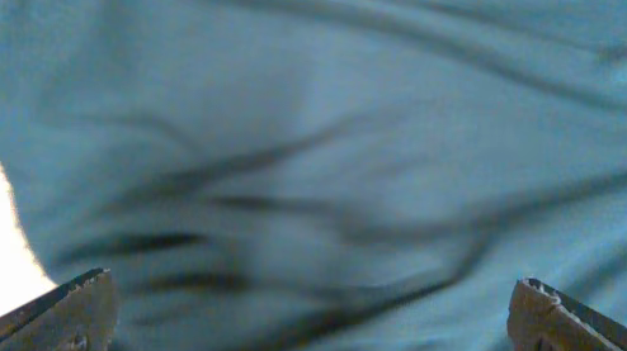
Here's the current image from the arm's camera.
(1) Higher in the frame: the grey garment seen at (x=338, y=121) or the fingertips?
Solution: The grey garment seen at (x=338, y=121) is higher in the frame.
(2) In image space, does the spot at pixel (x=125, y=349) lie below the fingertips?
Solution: Yes.
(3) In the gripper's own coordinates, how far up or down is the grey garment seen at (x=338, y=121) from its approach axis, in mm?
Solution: The gripper should go 20 mm down.
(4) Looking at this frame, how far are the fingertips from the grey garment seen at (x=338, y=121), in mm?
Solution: Around 157 mm, I'd say.
